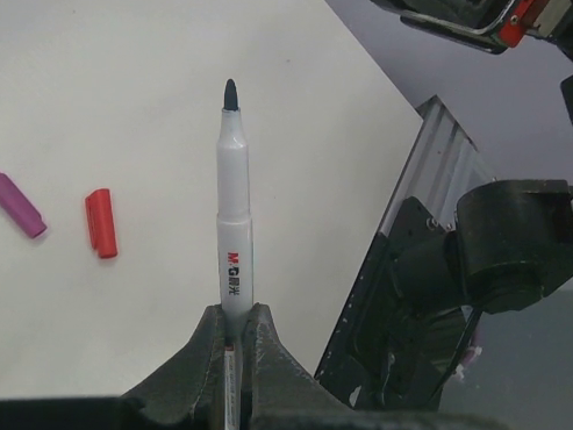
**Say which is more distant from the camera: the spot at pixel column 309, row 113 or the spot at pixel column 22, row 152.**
The spot at pixel column 309, row 113

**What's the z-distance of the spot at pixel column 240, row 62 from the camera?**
About 40.3 cm

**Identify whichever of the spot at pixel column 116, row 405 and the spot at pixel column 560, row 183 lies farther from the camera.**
The spot at pixel column 560, row 183

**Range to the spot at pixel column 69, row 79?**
About 29.1 cm

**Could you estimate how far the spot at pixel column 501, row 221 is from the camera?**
About 32.2 cm

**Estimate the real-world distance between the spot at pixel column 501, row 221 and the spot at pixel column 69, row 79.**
About 30.7 cm

